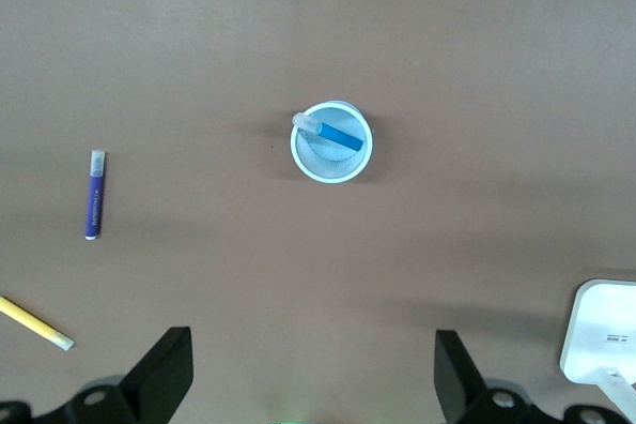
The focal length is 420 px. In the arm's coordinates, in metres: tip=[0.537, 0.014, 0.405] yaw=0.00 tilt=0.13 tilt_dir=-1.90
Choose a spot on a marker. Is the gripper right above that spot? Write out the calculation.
Marker: at (331, 133)
Going straight down, the gripper lands at: (343, 175)
Offset right in the picture ≈ -0.014 m
Offset up in the picture ≈ 0.046 m
Picture right, in the arm's axes = (cos(yaw), sin(yaw)) = (cos(0.00), sin(0.00)) = (1.000, 0.000)
Picture up, in the arm's axes = (-sin(yaw), cos(yaw)) = (0.000, 1.000)
Move = offset right × picture right + offset up × picture up = -0.014 × (1.000, 0.000) + 0.046 × (0.000, 1.000) = (-0.014, 0.046) m
Goal = tip + move = (0.537, 0.014) + (-0.014, 0.046) = (0.523, 0.060) m
Distance to move = √((-0.014)² + 0.046²) = 0.048 m
Lined up (within 0.02 m)? 0.048 ≥ 0.02, so no
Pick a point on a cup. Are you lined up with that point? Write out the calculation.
Cup: at (334, 161)
Going straight down, the gripper lands at: (343, 175)
Offset right in the picture ≈ -0.016 m
Offset up in the picture ≈ 0.002 m
Picture right, in the arm's axes = (cos(yaw), sin(yaw)) = (cos(0.00), sin(0.00)) = (1.000, 0.000)
Picture up, in the arm's axes = (-sin(yaw), cos(yaw)) = (0.000, 1.000)
Move = offset right × picture right + offset up × picture up = -0.016 × (1.000, 0.000) + 0.002 × (0.000, 1.000) = (-0.016, 0.002) m
Goal = tip + move = (0.537, 0.014) + (-0.016, 0.002) = (0.521, 0.016) m
Distance to move = √((-0.016)² + 0.002²) = 0.016 m
Lined up (within 0.02 m)? 0.016 < 0.02, so yes
